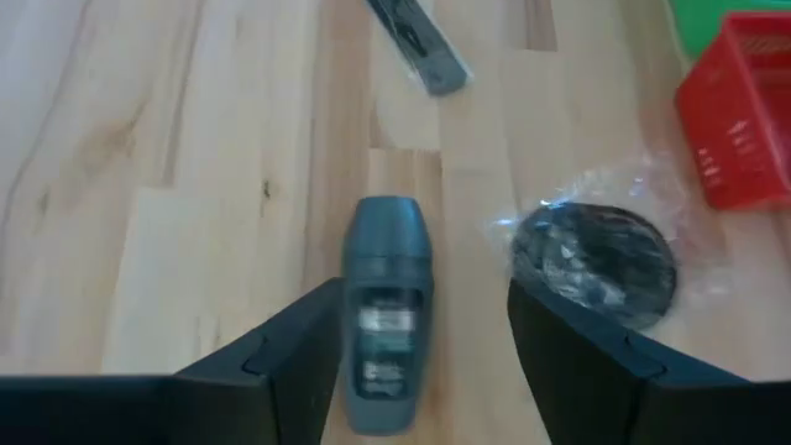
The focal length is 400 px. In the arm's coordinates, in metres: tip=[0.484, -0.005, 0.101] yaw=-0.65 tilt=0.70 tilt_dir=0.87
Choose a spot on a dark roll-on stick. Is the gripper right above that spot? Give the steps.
Dark roll-on stick: pixel (386, 310)
Going straight down, the gripper lands at: (414, 326)
Error right in the image ≈ -0.013 m
Error up in the image ≈ 0.006 m
Image right, in the arm's axes = (cos(yaw), sin(yaw)) = (cos(-0.65), sin(-0.65)) = (0.796, -0.605)
Image up, in the arm's axes = (-sin(yaw), cos(yaw)) = (0.605, 0.796)
Move = error right × image right + error up × image up = -0.013 × (0.796, -0.605) + 0.006 × (0.605, 0.796) = (-0.007, 0.013) m
New position = tip + move = (0.484, -0.005) + (-0.007, 0.013) = (0.477, 0.008) m
Length of the move = √((-0.007)² + 0.013²) = 0.015 m
Lined up (within 0.02 m)? 0.015 < 0.02, so yes
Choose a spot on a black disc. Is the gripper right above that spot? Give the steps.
Black disc: pixel (596, 252)
Going straight down, the gripper lands at: (414, 326)
Error right in the image ≈ 0.108 m
Error up in the image ≈ 0.045 m
Image right, in the arm's axes = (cos(yaw), sin(yaw)) = (cos(-0.65), sin(-0.65)) = (0.796, -0.605)
Image up, in the arm's axes = (-sin(yaw), cos(yaw)) = (0.605, 0.796)
Move = error right × image right + error up × image up = 0.108 × (0.796, -0.605) + 0.045 × (0.605, 0.796) = (0.113, -0.030) m
New position = tip + move = (0.484, -0.005) + (0.113, -0.030) = (0.597, -0.035) m
Length of the move = √(0.113² + (-0.030)²) = 0.117 m
Lined up (within 0.02 m)? 0.117 ≥ 0.02, so no
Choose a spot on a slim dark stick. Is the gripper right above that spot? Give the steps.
Slim dark stick: pixel (414, 48)
Going straight down, the gripper lands at: (414, 326)
Error right in the image ≈ 0.004 m
Error up in the image ≈ 0.183 m
Image right, in the arm's axes = (cos(yaw), sin(yaw)) = (cos(-0.65), sin(-0.65)) = (0.796, -0.605)
Image up, in the arm's axes = (-sin(yaw), cos(yaw)) = (0.605, 0.796)
Move = error right × image right + error up × image up = 0.004 × (0.796, -0.605) + 0.183 × (0.605, 0.796) = (0.114, 0.143) m
New position = tip + move = (0.484, -0.005) + (0.114, 0.143) = (0.598, 0.138) m
Length of the move = √(0.114² + 0.143²) = 0.183 m
Lined up (within 0.02 m)? 0.183 ≥ 0.02, so no
